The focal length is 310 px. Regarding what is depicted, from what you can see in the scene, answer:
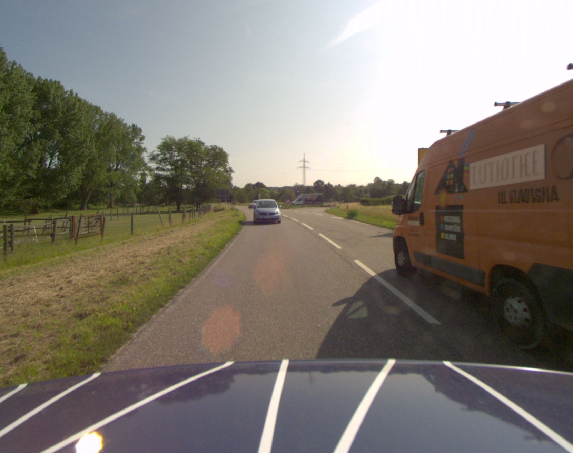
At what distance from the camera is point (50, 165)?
7810 centimetres

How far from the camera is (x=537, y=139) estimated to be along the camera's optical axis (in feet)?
9.12

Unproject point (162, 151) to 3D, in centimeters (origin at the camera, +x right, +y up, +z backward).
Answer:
(-3116, 1902, -7761)

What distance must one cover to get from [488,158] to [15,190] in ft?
262

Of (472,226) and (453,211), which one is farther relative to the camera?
(453,211)

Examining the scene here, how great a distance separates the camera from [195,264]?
7.85 meters

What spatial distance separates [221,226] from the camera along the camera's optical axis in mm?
18912

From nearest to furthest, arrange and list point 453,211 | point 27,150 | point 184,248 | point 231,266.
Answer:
point 453,211 → point 231,266 → point 184,248 → point 27,150

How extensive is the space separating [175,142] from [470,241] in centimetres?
7527

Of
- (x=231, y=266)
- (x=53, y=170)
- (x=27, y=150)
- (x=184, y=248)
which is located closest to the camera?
(x=231, y=266)

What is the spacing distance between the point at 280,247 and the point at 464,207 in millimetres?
7641

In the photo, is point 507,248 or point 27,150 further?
point 27,150

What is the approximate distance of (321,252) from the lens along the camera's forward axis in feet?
32.6

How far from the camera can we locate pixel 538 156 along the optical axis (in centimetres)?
275

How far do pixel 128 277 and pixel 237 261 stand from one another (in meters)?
2.74

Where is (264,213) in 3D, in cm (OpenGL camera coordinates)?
(-136, 86, -1956)

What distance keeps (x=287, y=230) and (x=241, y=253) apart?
6.52 m

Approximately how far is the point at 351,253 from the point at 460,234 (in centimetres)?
590

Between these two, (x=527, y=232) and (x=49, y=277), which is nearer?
(x=527, y=232)

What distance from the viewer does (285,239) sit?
12.9 m

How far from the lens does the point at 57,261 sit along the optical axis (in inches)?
456

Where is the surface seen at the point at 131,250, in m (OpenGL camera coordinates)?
(-6.05, -0.92, -12.32)

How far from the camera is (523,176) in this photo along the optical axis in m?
2.99
